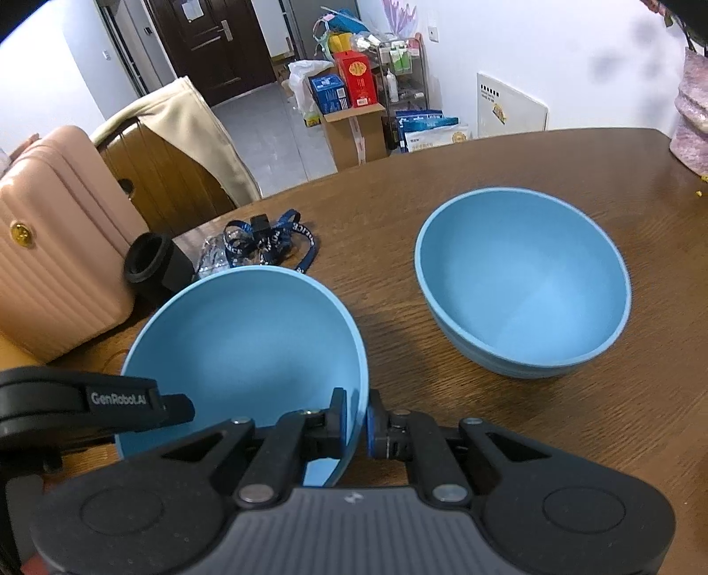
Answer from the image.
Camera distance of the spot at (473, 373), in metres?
around 0.228 metres

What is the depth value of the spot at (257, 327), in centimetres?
around 19.4 centimetres

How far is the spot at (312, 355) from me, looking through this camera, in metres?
around 0.187 metres

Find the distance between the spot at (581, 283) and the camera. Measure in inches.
around 8.2 inches

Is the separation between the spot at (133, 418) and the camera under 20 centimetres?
yes

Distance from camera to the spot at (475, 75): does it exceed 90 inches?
no

